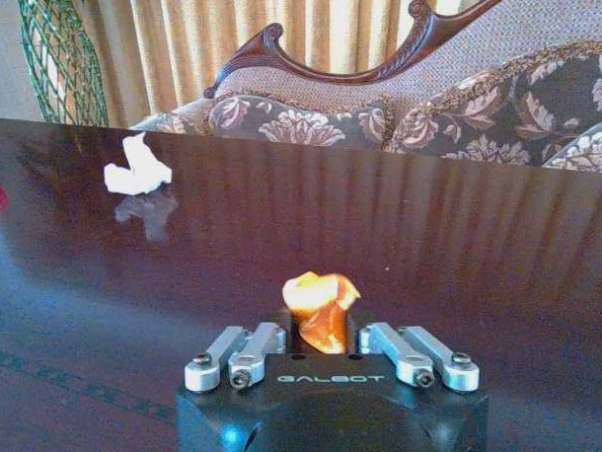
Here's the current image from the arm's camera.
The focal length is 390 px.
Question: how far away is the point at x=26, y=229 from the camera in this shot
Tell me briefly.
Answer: Looks like 12.6 inches.

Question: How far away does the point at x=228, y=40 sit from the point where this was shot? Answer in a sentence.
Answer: The depth is 85.9 inches.

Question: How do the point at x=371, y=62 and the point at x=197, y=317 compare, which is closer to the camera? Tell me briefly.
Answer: The point at x=197, y=317, I think.

